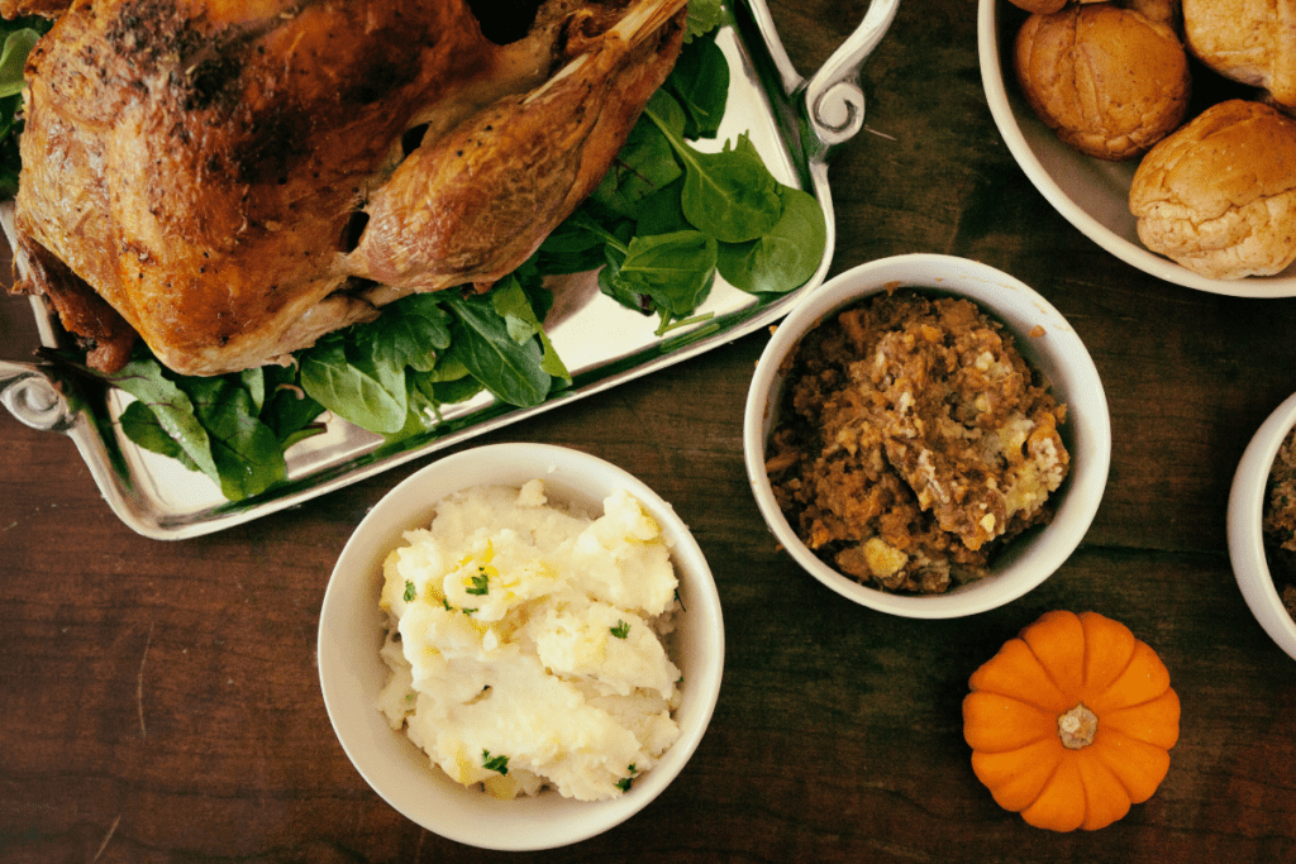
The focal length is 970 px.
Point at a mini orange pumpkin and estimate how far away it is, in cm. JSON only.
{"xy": [1072, 722], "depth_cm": 38.3}
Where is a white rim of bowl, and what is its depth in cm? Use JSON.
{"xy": [697, 606], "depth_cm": 35.1}
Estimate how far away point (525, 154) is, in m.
0.30
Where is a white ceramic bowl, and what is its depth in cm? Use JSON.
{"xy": [368, 669], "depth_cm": 36.0}
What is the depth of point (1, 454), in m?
0.43
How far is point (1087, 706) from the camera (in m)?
0.39
